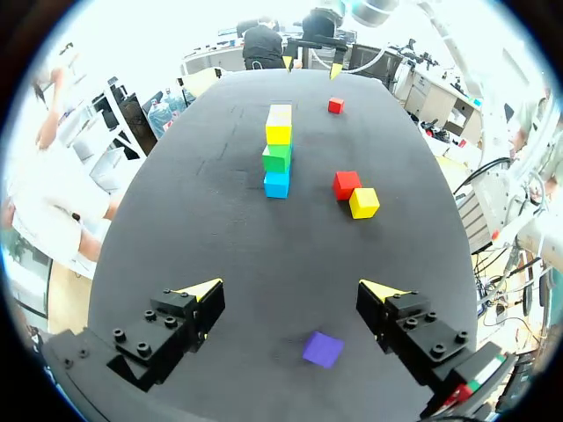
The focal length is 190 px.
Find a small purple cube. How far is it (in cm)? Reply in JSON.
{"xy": [321, 351], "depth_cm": 13.8}
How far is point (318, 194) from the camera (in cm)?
26.5
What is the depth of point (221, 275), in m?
0.206
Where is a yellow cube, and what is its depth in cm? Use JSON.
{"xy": [364, 202], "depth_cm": 22.2}
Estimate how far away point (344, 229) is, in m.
0.237
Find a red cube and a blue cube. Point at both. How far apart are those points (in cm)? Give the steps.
Red cube: at (347, 180), depth ≈ 24.1 cm
Blue cube: at (276, 182), depth ≈ 23.8 cm
Difference across the image ≈ 9.5 cm
Depth difference = 24.1 − 23.8 = 0.3 cm
Total distance = √(difference across the image² + depth difference²) = √(9.5² + 0.3²) = 9.5 cm
